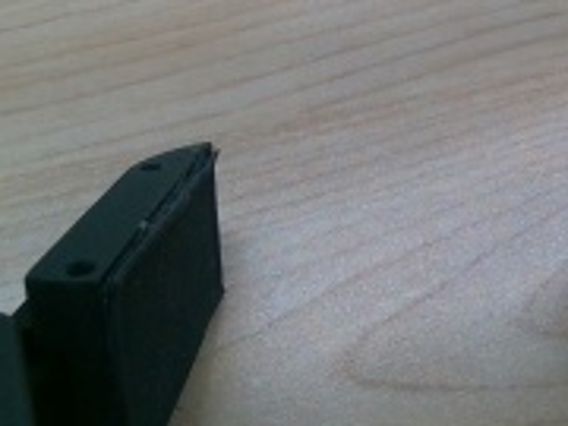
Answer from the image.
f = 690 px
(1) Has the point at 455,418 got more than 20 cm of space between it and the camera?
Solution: No
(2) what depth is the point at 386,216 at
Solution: 11.4 cm
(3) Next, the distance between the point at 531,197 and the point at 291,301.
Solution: 4.4 cm
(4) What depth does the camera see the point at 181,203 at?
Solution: 8.1 cm
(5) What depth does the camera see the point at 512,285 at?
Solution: 10.7 cm
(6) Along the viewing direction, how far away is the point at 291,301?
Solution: 10.8 cm
